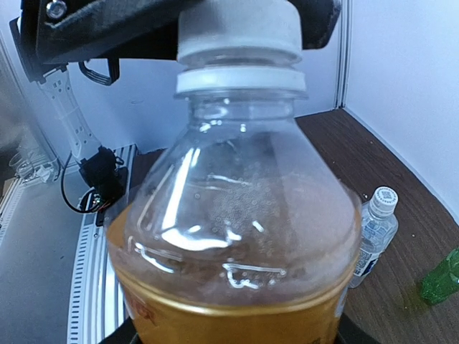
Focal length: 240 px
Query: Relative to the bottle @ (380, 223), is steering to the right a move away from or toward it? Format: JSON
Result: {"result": "toward"}
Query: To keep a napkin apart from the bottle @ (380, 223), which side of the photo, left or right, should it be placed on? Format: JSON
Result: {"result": "left"}
